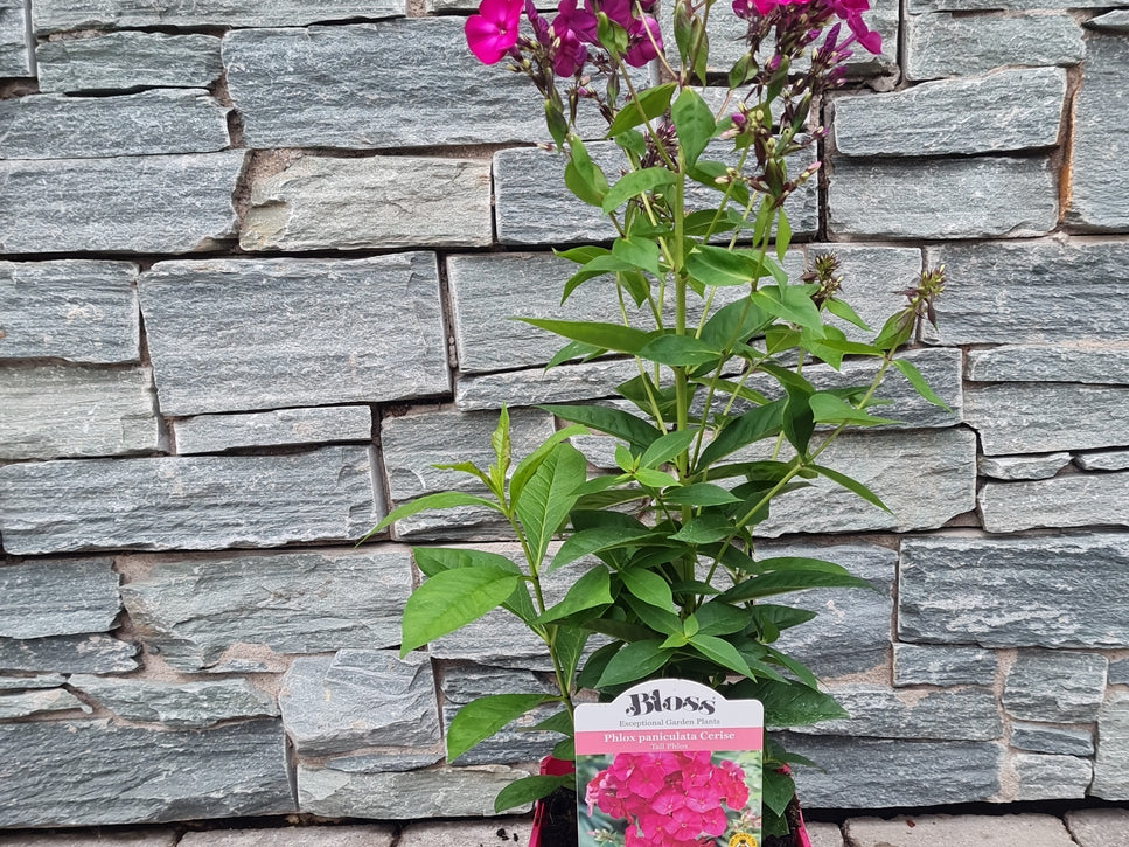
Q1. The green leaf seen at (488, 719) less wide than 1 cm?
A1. no

